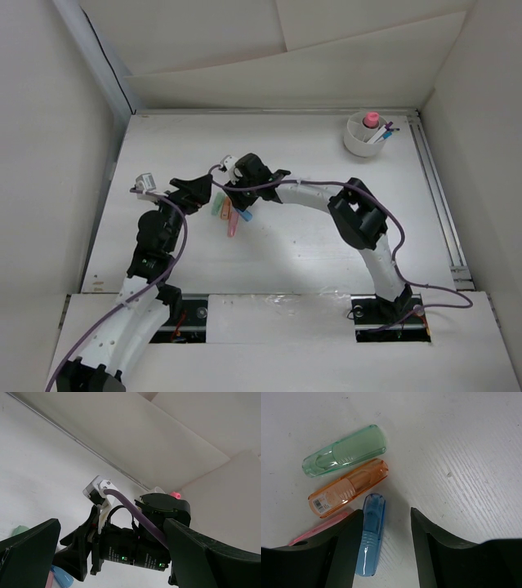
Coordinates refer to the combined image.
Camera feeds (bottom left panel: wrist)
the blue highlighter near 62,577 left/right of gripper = Left
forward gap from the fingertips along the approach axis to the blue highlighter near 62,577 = 1.5 centimetres
